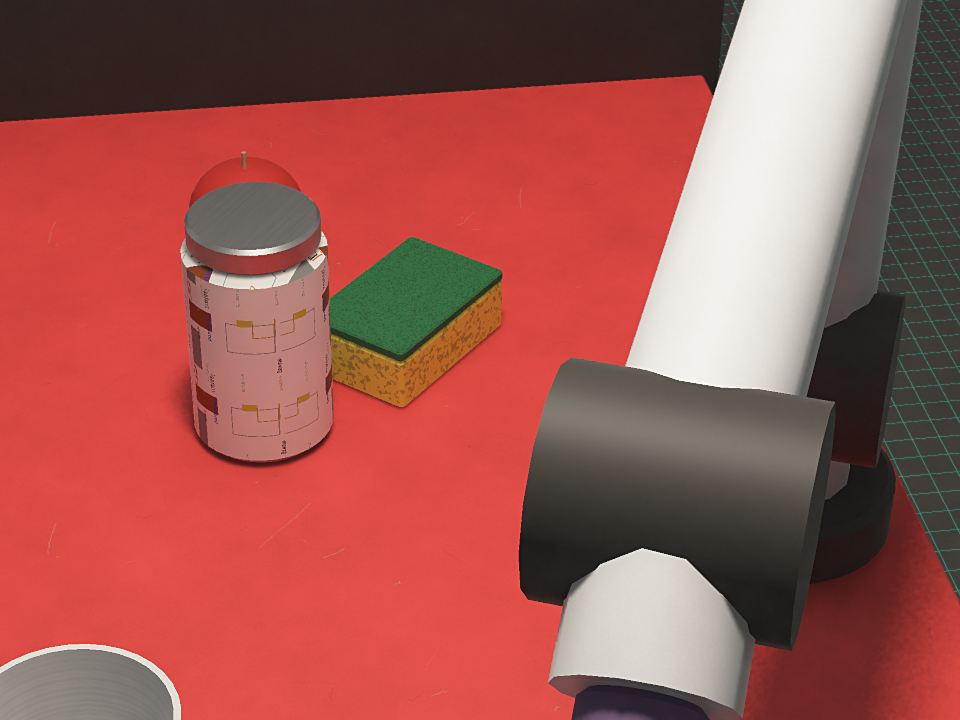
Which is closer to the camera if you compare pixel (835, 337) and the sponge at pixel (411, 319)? pixel (835, 337)
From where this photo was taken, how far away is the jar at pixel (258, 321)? 1.13 m
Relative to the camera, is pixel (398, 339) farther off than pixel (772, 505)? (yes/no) yes
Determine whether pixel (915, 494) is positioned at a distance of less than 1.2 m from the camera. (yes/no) no
